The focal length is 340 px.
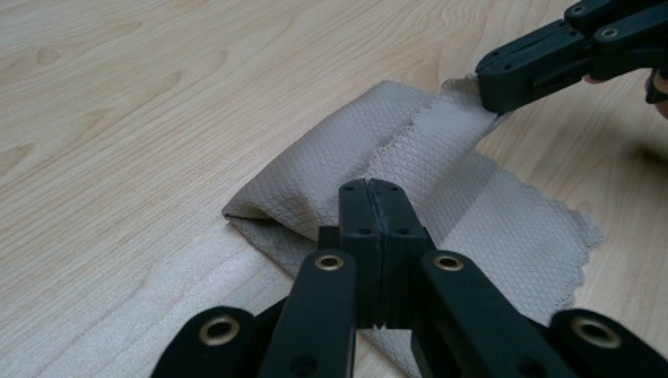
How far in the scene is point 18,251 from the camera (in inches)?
5.34

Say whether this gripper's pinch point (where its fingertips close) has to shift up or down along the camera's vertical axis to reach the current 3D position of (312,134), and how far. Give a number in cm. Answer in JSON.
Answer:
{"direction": "up", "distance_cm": 3.0}

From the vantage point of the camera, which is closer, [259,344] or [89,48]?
[259,344]

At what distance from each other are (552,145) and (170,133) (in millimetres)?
225

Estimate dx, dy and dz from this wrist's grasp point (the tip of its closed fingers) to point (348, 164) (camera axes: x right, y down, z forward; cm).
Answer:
(-0.4, -1.7, 1.3)

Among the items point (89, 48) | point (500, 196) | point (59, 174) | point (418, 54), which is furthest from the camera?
point (418, 54)

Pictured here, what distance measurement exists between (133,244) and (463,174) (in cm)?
16.5

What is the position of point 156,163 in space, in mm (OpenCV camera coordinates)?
(-87, -13, 167)

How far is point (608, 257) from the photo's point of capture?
173 millimetres

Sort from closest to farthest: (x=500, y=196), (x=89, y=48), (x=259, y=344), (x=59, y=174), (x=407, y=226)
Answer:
1. (x=259, y=344)
2. (x=407, y=226)
3. (x=59, y=174)
4. (x=500, y=196)
5. (x=89, y=48)

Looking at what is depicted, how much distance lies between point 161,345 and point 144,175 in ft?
0.260

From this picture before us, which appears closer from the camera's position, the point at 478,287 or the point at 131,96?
the point at 478,287

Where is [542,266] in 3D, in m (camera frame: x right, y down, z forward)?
(0.099, 0.037, 0.162)

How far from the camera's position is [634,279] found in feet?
0.550

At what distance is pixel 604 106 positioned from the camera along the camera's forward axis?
0.246 m

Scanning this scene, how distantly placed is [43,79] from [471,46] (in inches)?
11.17

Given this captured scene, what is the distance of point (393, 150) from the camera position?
0.117 meters

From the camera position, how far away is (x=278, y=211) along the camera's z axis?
0.123 m

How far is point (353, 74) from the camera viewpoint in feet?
0.740

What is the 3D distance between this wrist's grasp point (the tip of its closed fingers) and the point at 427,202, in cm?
2.8

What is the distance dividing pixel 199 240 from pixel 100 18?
0.594ft

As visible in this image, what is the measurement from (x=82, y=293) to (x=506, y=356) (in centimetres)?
14.7

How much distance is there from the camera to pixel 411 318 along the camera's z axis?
77 millimetres

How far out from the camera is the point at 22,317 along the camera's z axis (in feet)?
0.404

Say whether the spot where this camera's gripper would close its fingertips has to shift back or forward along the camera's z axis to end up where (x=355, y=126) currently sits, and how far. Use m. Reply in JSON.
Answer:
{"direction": "forward", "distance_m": 0.038}

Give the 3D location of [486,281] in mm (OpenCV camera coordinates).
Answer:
(29, 17, 64)

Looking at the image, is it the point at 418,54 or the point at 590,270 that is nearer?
the point at 590,270
